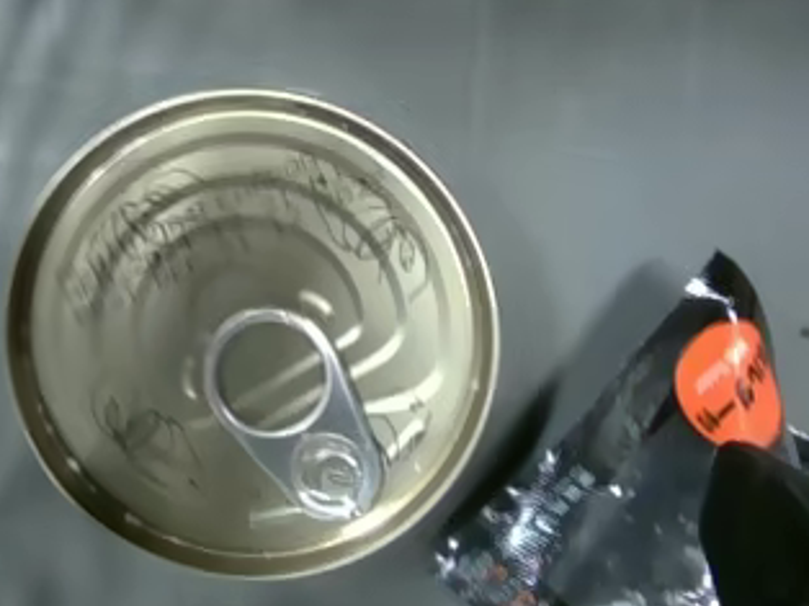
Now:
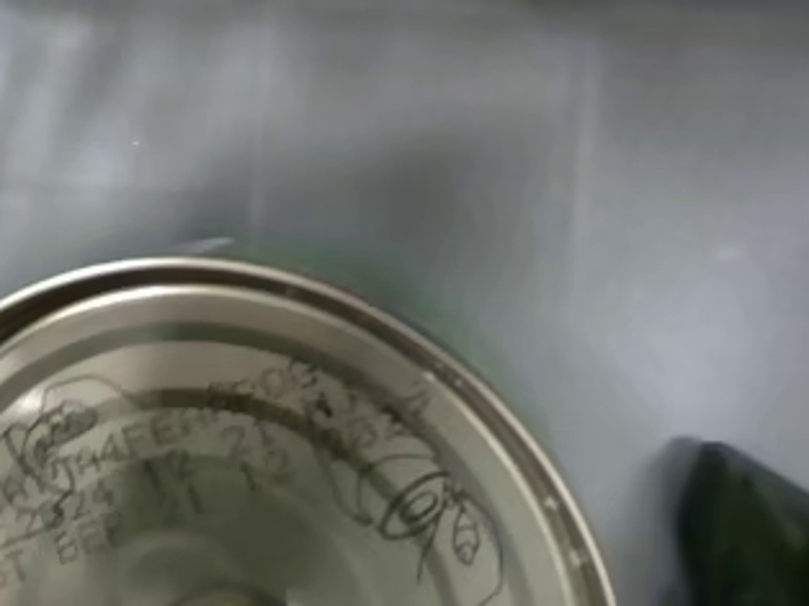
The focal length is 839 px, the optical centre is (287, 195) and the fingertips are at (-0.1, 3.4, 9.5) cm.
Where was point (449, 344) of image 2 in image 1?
[399, 137]
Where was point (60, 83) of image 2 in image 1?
out of view
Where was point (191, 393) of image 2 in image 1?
[241, 177]
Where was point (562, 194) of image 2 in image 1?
[467, 71]
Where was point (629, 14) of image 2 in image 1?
out of view
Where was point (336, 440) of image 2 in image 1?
[330, 201]
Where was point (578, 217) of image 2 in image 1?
[477, 86]
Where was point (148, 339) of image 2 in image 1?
[213, 144]
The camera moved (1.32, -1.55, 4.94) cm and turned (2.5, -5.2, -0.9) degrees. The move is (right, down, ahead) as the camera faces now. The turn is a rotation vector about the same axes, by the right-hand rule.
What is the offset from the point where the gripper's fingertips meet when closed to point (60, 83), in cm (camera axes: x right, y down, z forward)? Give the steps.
Same point in image 1: out of view, so can't triangulate
Estimated depth ≈ 11.1 cm
Right of the camera = (x − centre x) × depth ÷ focal length = (60 − 287) × 11.1 ÷ 839 = -3.0 cm
Down from the camera = (y − centre y) × depth ÷ focal length = (83 − 195) × 11.1 ÷ 839 = -1.5 cm
Offset = (right, down, depth) − fingertips = (-3.0, -1.5, 11.1) − (-0.1, 3.4, 9.5) = (-2.9, -4.9, 1.6) cm
Between the fingers? no
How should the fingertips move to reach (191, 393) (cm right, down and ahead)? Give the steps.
Same point in image 1: (241, 177)
Lens distortion: small
Without the rotation = (241, 177) rotated by (-2.5, 5.2, 0.9) degrees = (317, 214)
Shift in y = 214 − 393 = -179 px
Pixels from centre = 214 − 195 = 19 px
Depth = (focal length × move down − pixels from centre × move ahead) ÷ shift = (839 × (-1.55) − 19 × 4.94) ÷ (-179) = (-1300.45 − 93.86) ÷ (-179) = -1394.31 ÷ (-179) = 7.8 cm
Right of the camera = (x − centre x) × depth ÷ focal length = (191 − 287) × 7.8 ÷ 839 = -0.9 cm
Down from the camera = (y − centre y) × depth ÷ focal length = (393 − 195) × 7.8 ÷ 839 = 1.8 cm
Offset = (right, down, depth) − fingertips = (-0.9, 1.8, 7.8) − (-0.1, 3.4, 9.5) = (-0.8, -1.6, -1.7) cm
Between the fingers? no
